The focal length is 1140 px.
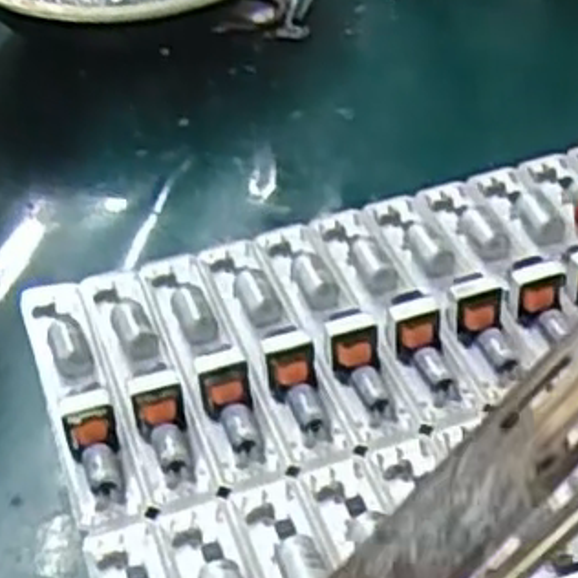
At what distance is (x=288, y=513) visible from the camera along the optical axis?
0.755ft

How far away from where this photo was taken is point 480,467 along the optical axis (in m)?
0.145

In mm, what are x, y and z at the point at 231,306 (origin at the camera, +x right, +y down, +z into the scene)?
(-14, 4, 275)

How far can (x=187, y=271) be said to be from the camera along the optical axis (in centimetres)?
28.8

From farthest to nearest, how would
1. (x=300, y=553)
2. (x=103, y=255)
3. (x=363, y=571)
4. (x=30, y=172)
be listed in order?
(x=30, y=172) > (x=103, y=255) > (x=300, y=553) > (x=363, y=571)

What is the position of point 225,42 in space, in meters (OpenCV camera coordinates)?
(-0.021, -0.083, 0.382)

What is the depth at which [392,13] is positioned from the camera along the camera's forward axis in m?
0.387

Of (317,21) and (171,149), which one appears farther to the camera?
(317,21)

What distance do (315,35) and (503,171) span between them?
0.103 meters

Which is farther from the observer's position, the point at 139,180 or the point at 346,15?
the point at 346,15

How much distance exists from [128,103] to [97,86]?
0.068 ft

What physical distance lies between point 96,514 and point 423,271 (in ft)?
0.328

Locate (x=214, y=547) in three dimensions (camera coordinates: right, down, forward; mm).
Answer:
(-15, 51, 224)

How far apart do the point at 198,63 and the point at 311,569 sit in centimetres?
20.9

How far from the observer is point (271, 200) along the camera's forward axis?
31.3 cm

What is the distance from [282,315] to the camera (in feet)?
0.883

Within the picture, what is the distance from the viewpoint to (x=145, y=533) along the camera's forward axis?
22.8 cm

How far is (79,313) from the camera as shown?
0.275m

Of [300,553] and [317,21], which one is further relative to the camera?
[317,21]

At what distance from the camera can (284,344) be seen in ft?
0.817

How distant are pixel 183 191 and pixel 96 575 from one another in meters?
0.127

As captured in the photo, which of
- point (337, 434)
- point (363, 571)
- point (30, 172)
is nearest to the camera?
point (363, 571)

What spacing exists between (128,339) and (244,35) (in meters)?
0.159
